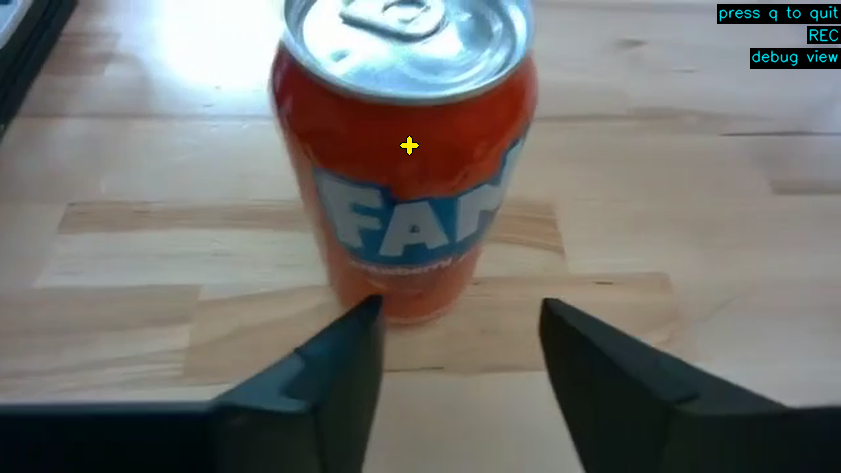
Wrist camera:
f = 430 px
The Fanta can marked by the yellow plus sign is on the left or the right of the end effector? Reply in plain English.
The Fanta can marked by the yellow plus sign lies to the gripper's left.

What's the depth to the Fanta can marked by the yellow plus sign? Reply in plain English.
Looking through the camera, the Fanta can marked by the yellow plus sign is about 3 inches away.

